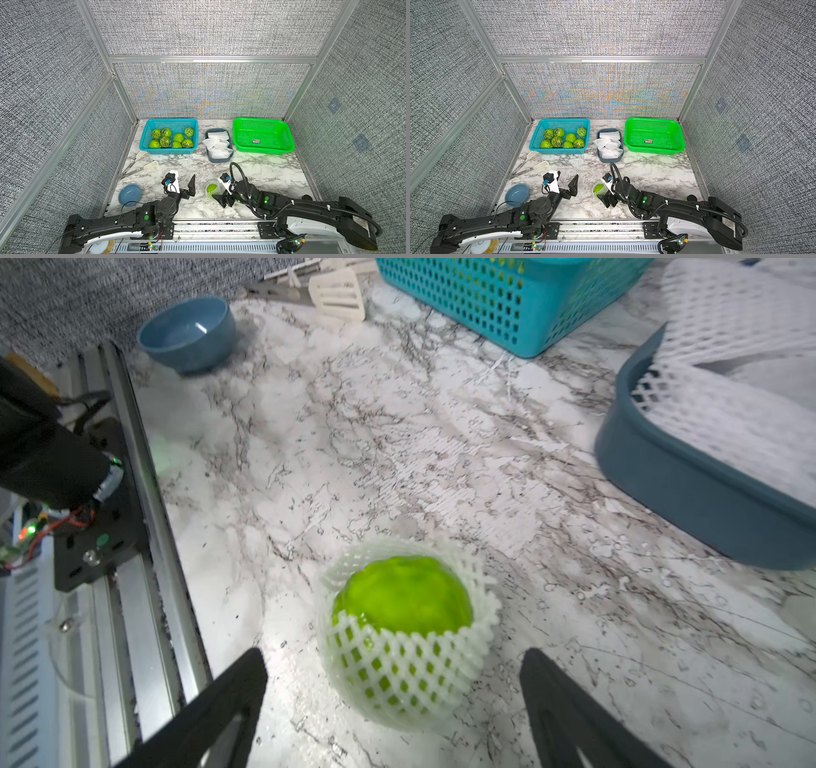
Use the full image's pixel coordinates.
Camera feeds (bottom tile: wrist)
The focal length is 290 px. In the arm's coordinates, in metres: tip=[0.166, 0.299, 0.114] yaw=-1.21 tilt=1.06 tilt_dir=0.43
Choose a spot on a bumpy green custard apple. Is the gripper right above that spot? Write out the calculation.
Bumpy green custard apple: at (401, 594)
Spot straight below the gripper: (407, 676)
Error right in the picture ≈ -0.002 m
Error up in the picture ≈ 0.032 m
Picture right, in the arm's axes = (cos(yaw), sin(yaw)) = (cos(-1.21), sin(-1.21)) = (0.353, -0.936)
Picture up, in the arm's axes = (-sin(yaw), cos(yaw)) = (0.936, 0.353)
Move = error right · picture right + error up · picture up = -0.002 · (0.353, -0.936) + 0.032 · (0.936, 0.353) = (0.029, 0.013) m
Target = tip + move = (0.166, 0.299) + (0.029, 0.013) = (0.195, 0.312) m
Distance to move = √(0.029² + 0.013²) = 0.032 m
Lined up (within 0.02 m)? 0.032 ≥ 0.02, so no
